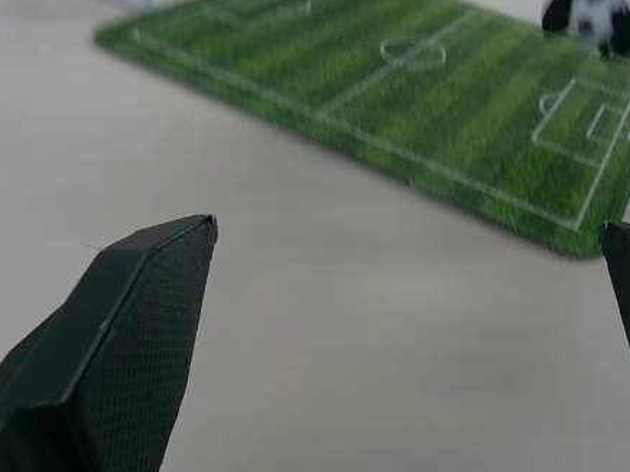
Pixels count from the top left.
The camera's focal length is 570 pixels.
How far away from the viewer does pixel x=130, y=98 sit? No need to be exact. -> 0.23m
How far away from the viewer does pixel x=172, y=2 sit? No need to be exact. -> 0.30m
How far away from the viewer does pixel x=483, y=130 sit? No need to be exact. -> 0.22m
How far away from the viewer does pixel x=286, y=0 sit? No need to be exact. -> 0.31m
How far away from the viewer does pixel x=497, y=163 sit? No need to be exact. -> 0.21m
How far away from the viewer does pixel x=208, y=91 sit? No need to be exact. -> 0.23m
